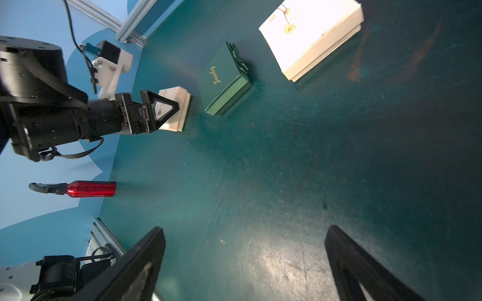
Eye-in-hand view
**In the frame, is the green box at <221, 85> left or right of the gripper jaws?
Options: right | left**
left

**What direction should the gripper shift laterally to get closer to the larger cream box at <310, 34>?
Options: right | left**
right

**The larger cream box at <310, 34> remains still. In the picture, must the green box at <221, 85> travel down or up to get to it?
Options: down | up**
up

